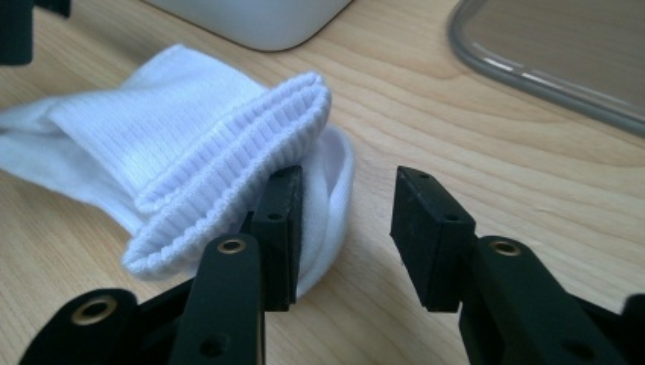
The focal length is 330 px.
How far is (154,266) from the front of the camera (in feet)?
0.273

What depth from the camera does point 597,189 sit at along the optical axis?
12.8cm

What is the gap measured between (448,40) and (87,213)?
0.647 feet

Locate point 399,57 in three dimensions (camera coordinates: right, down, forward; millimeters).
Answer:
(41, -67, 175)

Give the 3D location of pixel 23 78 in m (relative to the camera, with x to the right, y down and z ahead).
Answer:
(-0.183, -0.064, 0.201)

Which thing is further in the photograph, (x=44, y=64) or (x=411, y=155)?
(x=44, y=64)

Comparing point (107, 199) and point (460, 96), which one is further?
point (460, 96)

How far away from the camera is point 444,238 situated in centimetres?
7.0

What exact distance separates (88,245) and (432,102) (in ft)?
0.543

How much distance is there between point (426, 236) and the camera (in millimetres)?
76

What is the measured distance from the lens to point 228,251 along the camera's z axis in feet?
0.214

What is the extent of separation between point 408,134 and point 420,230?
0.080m

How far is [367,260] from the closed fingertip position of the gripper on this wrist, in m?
0.027

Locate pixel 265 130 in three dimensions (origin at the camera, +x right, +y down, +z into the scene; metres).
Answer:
(-0.016, -0.015, 0.095)

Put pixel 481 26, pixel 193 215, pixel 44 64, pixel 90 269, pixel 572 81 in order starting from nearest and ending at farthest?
pixel 193 215
pixel 90 269
pixel 572 81
pixel 481 26
pixel 44 64

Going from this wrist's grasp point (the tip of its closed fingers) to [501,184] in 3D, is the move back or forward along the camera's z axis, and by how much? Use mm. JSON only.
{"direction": "forward", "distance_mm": 21}

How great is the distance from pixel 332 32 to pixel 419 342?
0.165 metres

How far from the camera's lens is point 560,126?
5.65 inches

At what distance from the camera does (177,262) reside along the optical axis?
0.276ft

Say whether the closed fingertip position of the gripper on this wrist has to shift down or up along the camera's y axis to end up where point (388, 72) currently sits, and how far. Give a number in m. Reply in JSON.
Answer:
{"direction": "up", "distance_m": 0.064}

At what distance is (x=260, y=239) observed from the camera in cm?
7.1

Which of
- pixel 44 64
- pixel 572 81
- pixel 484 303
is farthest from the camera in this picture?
pixel 44 64

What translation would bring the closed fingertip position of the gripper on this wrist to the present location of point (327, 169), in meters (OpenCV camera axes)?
(-0.007, -0.011, 0.017)

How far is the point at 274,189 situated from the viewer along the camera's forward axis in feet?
0.277

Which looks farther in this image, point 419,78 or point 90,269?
point 419,78

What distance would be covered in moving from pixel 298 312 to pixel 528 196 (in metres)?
0.099

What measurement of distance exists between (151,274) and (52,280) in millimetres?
82
